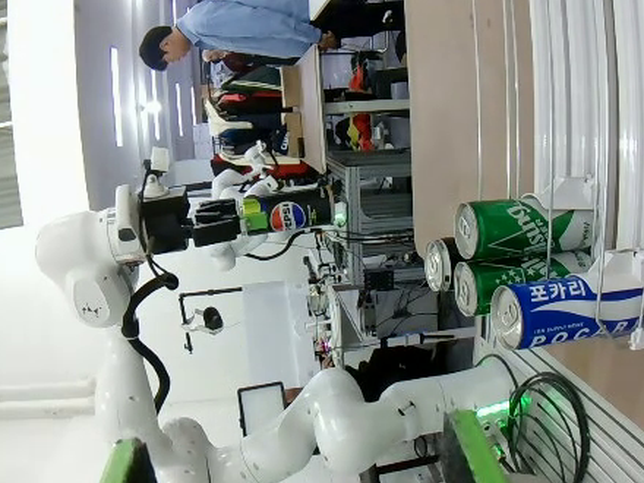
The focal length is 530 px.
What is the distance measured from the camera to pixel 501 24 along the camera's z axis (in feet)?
2.06

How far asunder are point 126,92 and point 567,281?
16.773 ft

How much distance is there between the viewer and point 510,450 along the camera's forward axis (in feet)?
3.04

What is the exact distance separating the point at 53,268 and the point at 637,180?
739 mm

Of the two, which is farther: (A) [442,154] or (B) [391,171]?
(B) [391,171]

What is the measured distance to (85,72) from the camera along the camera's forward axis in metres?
3.85

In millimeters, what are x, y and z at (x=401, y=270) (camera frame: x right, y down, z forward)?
(436, 154, 2867)

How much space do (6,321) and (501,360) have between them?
4.27m

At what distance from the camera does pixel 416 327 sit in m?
3.68

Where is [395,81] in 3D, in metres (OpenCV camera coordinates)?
(0.434, -0.961, 3.044)

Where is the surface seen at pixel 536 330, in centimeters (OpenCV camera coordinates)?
(16.3, 6.5, 37.6)

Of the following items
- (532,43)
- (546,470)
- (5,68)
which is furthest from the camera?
(5,68)

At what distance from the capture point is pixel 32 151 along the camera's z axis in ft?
12.23

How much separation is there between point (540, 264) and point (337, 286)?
2489mm

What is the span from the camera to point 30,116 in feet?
12.01

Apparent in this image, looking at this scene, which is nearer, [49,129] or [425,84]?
[425,84]

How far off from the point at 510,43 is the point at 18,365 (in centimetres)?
468.4

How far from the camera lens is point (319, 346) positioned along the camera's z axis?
2.76 meters

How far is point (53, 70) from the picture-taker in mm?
3633

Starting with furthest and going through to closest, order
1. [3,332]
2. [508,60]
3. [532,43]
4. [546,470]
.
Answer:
1. [3,332]
2. [546,470]
3. [508,60]
4. [532,43]

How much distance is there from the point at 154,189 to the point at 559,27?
55.7 centimetres

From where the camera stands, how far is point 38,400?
411.7 cm
